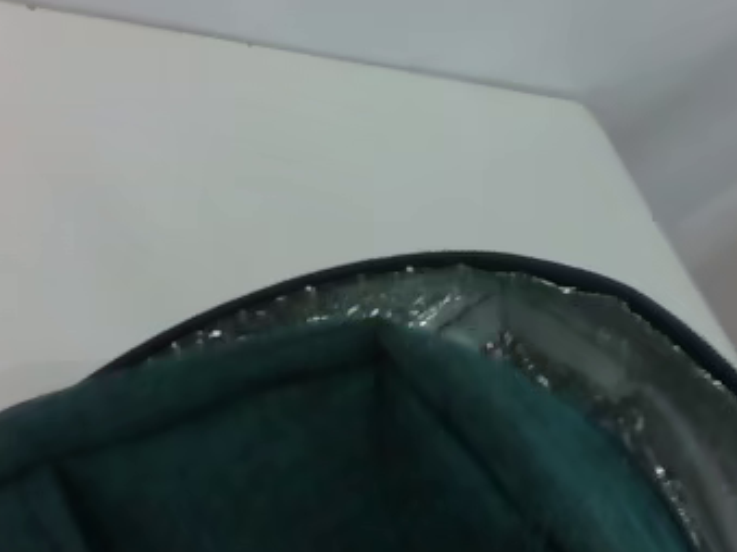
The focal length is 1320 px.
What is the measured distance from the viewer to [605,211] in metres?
0.825

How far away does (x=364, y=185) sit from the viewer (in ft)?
2.015

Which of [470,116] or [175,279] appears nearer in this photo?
[175,279]

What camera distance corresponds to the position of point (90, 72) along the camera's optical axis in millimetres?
507

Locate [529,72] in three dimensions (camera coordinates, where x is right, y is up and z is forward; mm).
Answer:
(96, 121, 797)

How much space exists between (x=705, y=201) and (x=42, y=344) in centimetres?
98.4

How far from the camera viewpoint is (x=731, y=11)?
2.830 ft

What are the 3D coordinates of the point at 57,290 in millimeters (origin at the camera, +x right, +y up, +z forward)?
(-100, -5, 427)

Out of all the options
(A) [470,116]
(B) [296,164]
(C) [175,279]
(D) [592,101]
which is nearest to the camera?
(C) [175,279]

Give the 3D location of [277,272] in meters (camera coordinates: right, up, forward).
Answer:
(-0.036, 0.001, 0.523)

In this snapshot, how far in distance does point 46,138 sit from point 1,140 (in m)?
0.021

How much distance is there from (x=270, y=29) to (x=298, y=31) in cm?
1.9

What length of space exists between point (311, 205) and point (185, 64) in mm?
79

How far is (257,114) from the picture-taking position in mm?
580

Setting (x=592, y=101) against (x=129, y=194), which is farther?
(x=592, y=101)

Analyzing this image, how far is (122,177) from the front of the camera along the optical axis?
0.485 m

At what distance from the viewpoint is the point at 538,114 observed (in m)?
0.823

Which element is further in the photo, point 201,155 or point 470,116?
point 470,116

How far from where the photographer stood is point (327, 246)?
563 mm

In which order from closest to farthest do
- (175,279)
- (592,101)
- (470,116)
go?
(175,279)
(470,116)
(592,101)

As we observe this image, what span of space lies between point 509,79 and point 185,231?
35.0 cm

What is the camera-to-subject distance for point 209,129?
0.545m

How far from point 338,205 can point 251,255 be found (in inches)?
3.20
